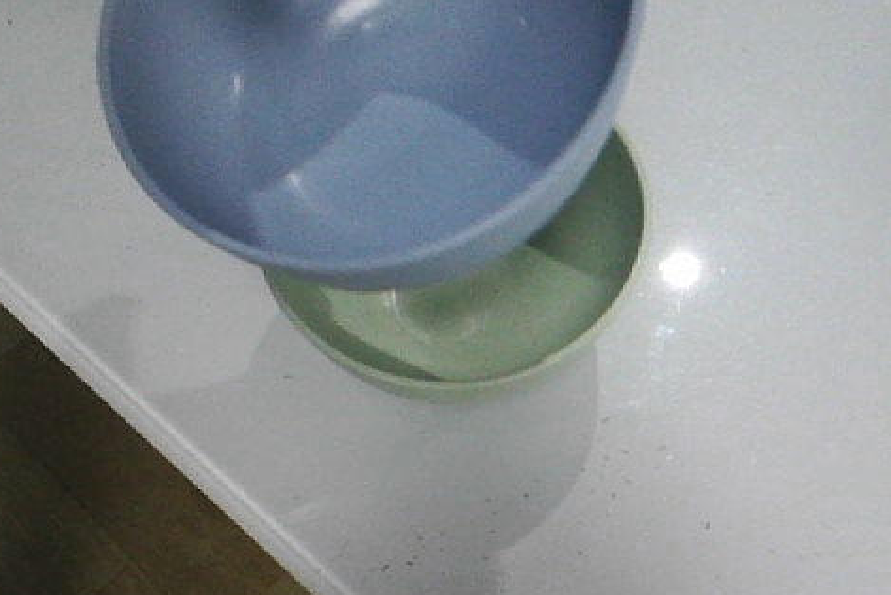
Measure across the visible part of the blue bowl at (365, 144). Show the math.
Physical size: about 12.6 cm
Edge pixels: (116, 143), (603, 143)
Size in the image = 603 - 116 = 487 px
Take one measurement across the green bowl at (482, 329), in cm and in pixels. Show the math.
Physical size: about 11.3 cm
Edge pixels: (324, 352), (641, 227)
Size in the image = sqrt((641 - 324)^2 + (352 - 227)^2) = 341 px
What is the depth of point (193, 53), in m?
0.286
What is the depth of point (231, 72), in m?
0.298
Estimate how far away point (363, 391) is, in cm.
36.0
